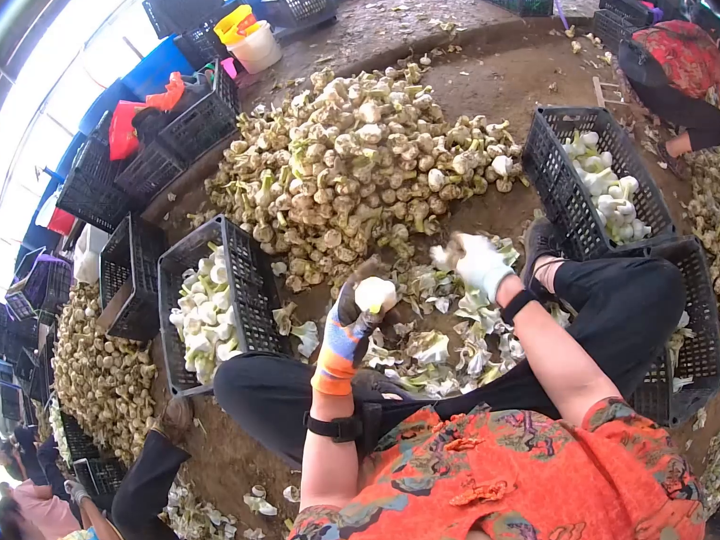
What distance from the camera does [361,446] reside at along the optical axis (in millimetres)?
367

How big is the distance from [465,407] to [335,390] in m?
0.201

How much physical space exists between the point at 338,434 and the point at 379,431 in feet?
0.257

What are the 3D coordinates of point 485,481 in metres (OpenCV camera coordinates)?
(0.110, 0.187, 0.190)

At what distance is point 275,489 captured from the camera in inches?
25.88

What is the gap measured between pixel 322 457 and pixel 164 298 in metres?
0.637

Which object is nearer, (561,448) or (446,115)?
(561,448)

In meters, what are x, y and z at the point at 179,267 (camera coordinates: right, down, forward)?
(-0.564, -0.011, 0.783)

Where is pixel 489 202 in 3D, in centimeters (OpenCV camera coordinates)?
(38.6, -20.5, 79.4)

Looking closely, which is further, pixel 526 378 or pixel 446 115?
pixel 446 115

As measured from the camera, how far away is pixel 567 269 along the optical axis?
1.587ft

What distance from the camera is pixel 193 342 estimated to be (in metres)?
0.629

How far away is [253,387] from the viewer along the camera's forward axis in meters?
0.407

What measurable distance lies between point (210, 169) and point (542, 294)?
48.71 inches

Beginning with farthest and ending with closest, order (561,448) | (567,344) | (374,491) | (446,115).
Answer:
(446,115), (567,344), (374,491), (561,448)

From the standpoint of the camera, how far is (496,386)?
1.344 feet

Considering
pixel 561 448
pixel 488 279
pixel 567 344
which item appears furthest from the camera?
pixel 488 279

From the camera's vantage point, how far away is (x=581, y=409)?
241mm

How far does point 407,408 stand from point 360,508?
0.765 feet

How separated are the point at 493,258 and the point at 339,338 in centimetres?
25.9

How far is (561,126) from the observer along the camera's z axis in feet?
2.071

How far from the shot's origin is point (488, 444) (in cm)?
24.1

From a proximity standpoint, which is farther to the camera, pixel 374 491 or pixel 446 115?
pixel 446 115
